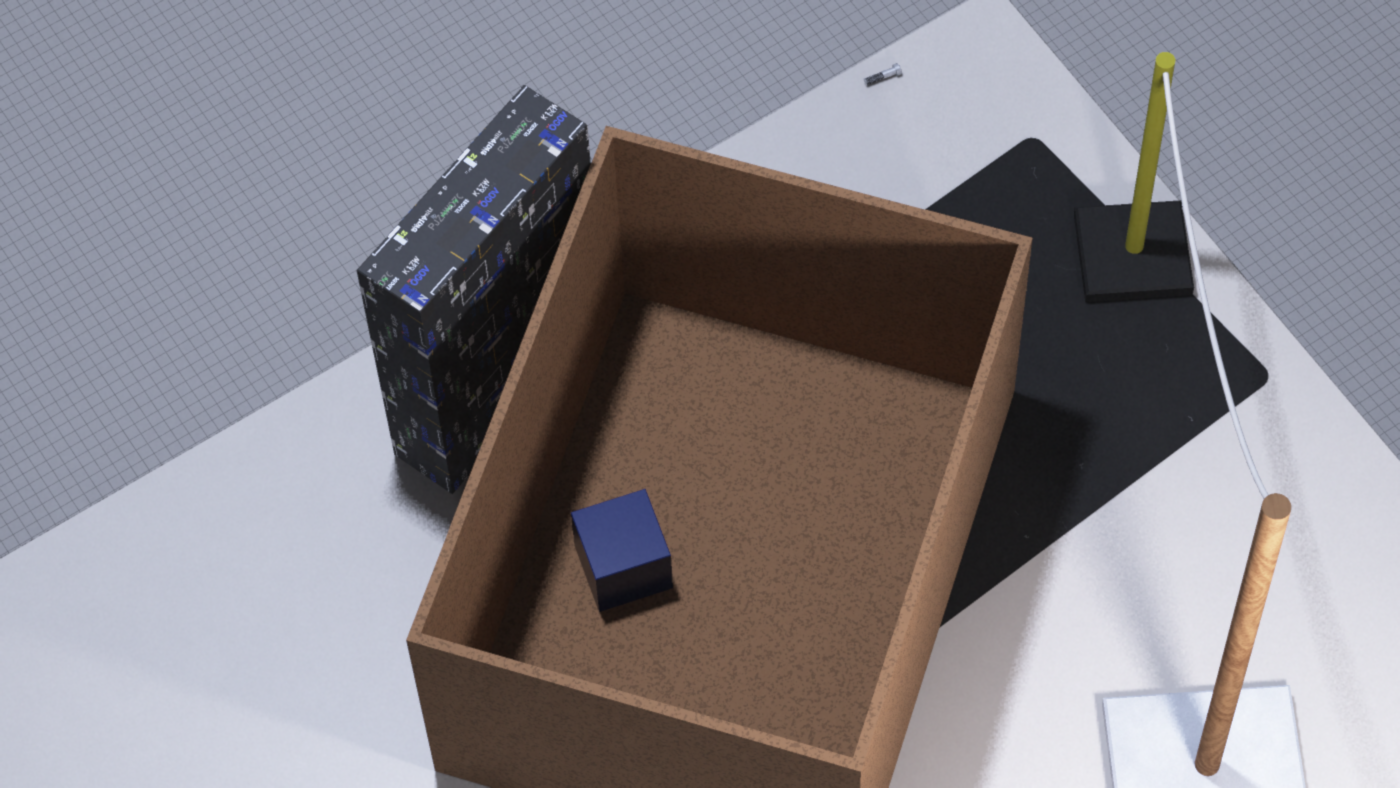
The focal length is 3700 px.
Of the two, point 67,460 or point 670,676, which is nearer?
point 670,676

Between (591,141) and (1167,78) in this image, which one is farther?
(591,141)

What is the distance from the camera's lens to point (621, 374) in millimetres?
2674

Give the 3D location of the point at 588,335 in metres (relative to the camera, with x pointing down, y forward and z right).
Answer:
(-0.041, 2.615, -0.079)

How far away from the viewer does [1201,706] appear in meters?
2.532

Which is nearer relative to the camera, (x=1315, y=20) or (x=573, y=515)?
(x=573, y=515)

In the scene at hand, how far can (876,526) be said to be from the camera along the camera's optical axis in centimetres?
261.3

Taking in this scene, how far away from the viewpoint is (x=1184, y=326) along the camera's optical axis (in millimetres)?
2687

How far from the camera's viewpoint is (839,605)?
2.585 meters

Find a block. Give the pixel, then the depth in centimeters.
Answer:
(622,550), 254.8 centimeters

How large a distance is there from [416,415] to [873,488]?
331mm

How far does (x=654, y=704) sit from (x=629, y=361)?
16.61 inches

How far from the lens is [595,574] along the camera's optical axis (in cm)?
254.0

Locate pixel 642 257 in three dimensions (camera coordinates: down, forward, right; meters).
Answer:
(-0.098, 2.648, -0.041)

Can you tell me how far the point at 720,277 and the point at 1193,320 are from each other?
1.144 ft

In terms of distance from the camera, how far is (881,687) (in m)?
2.320

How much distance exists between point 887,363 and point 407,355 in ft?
1.260

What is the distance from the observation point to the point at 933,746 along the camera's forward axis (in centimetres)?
253.9
